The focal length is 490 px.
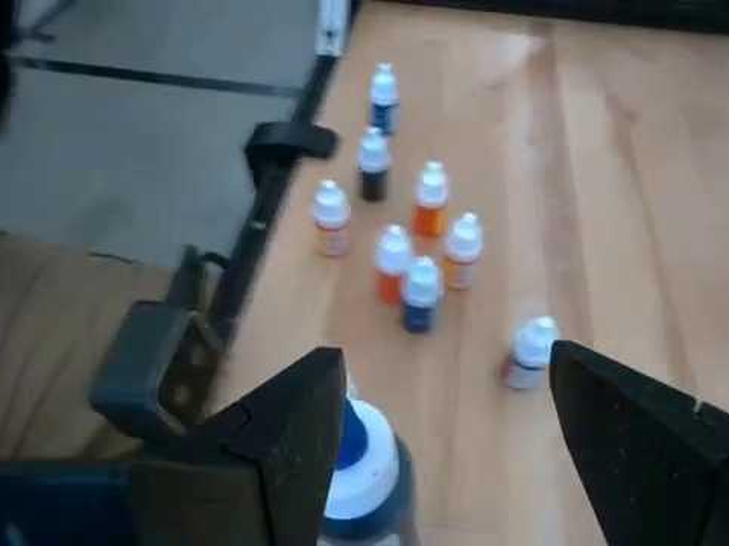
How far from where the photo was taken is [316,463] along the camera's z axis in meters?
0.083

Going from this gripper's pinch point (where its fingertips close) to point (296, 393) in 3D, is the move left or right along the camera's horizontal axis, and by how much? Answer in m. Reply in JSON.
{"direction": "left", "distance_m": 0.029}

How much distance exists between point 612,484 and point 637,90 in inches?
14.14

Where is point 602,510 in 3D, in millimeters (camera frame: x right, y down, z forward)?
(41, 41, 82)

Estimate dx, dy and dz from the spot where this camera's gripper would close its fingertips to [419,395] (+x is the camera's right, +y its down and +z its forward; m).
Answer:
(0.006, 0.035, 0.110)

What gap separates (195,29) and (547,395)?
6.308 feet

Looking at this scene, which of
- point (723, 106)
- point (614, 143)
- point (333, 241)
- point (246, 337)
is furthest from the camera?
point (723, 106)

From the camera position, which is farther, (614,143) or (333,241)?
(614,143)

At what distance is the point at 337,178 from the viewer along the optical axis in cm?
29.1

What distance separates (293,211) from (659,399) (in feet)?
0.740

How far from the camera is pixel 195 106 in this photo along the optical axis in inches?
60.05

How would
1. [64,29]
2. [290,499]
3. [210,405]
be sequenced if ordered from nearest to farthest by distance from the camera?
1. [290,499]
2. [210,405]
3. [64,29]

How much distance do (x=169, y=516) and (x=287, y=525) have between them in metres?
0.033

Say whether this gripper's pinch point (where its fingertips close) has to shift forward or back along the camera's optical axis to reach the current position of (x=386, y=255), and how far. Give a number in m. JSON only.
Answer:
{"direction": "forward", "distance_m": 0.120}

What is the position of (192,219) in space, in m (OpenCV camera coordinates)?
(-0.428, -0.135, 1.266)

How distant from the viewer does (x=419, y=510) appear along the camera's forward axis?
19.1cm

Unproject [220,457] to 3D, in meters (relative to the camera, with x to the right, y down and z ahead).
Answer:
(-0.017, 0.022, 0.060)

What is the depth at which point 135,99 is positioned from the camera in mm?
1538

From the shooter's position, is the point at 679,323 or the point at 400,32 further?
the point at 400,32

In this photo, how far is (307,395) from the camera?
79 millimetres

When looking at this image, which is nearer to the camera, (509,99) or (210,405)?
(210,405)

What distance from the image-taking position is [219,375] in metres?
0.215

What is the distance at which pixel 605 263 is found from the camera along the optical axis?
0.853 feet

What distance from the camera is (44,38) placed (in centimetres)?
170.7

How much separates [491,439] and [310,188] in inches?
6.52

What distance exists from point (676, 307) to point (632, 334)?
0.034 metres

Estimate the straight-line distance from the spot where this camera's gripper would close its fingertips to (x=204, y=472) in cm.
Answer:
6.9
